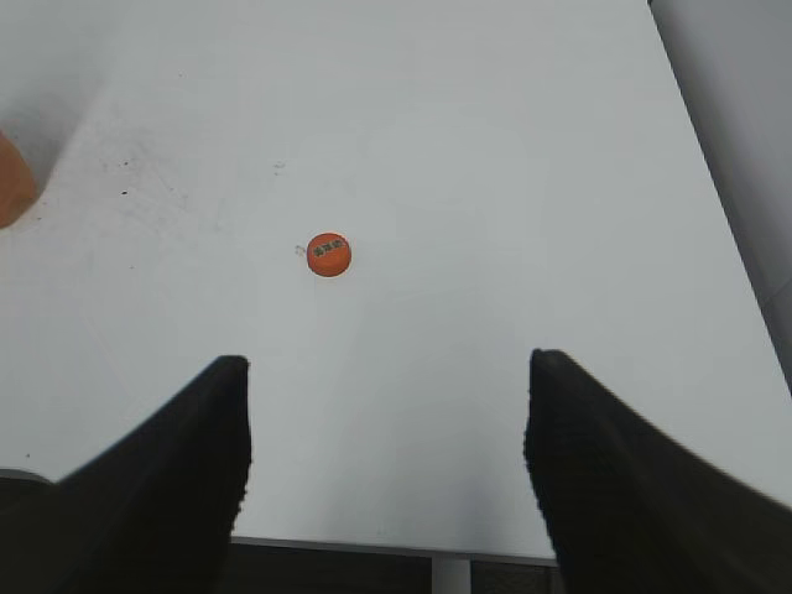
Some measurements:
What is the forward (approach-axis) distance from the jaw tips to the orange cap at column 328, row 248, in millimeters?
271

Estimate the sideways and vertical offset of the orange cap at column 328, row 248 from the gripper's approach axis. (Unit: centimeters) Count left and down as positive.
(3.8, 7.6)

